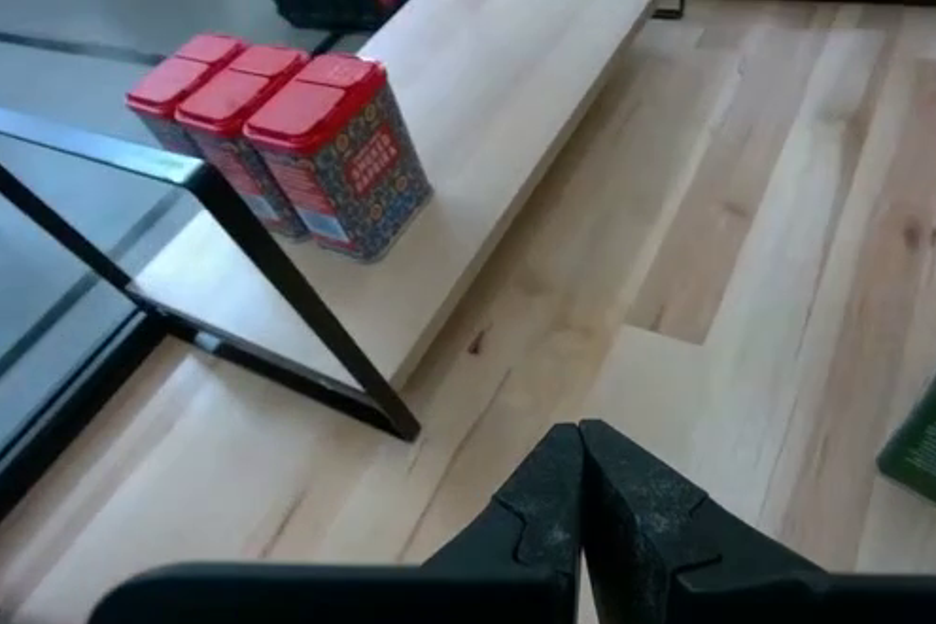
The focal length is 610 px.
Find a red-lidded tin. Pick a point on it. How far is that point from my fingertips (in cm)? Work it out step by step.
Where the fingertips would meet: at (571, 450), depth ≈ 11.0 cm
Red-lidded tin: at (328, 133), depth ≈ 27.3 cm
Forward = object depth − fingertip depth = 27.3 − 11.0 = 16.3 cm
Right of the fingertips ≈ -9.4 cm
Down from the fingertips ≈ -11.3 cm
Straight-line distance = √(forward² + right² + down²) = √(16.3² + (-9.4)² + (-11.3)²) = 21.9 cm
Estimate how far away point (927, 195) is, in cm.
33.9
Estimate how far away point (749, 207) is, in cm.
36.0
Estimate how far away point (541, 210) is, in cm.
39.2
